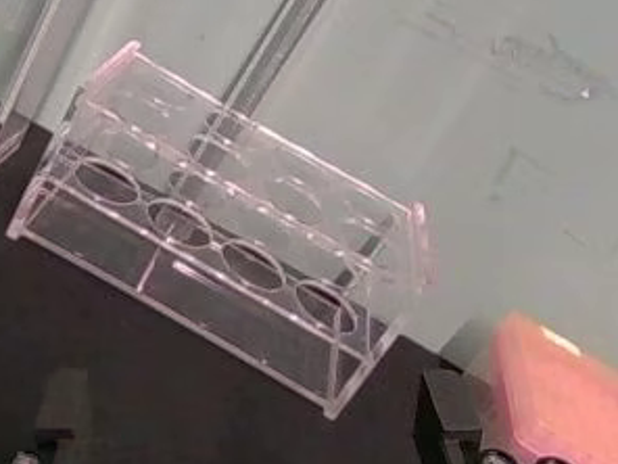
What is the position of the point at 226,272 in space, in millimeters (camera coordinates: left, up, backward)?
(38, -18, -378)

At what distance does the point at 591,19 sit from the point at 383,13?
0.088 meters

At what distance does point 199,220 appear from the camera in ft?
1.289

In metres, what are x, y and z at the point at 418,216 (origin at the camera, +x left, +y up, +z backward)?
(-0.049, 0.008, -0.382)

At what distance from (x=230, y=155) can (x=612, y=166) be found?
17.4cm

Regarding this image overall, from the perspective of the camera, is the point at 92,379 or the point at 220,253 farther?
the point at 220,253

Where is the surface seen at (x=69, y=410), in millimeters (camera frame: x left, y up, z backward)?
(44, -32, -150)

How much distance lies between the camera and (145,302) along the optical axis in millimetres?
337

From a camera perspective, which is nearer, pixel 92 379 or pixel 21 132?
pixel 92 379

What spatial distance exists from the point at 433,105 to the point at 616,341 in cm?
15.1

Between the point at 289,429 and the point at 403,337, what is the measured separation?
0.123m

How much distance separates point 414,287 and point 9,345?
0.156 m

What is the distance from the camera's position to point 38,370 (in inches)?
10.95

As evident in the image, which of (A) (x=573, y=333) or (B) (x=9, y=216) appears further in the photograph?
(A) (x=573, y=333)

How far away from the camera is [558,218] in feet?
1.312

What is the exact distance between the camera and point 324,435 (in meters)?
0.339

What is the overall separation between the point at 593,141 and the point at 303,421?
0.179 meters

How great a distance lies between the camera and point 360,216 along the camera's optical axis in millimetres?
405

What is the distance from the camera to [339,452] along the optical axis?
33.7 centimetres

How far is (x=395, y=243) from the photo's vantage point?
39.5 centimetres

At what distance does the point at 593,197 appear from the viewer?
39.4cm
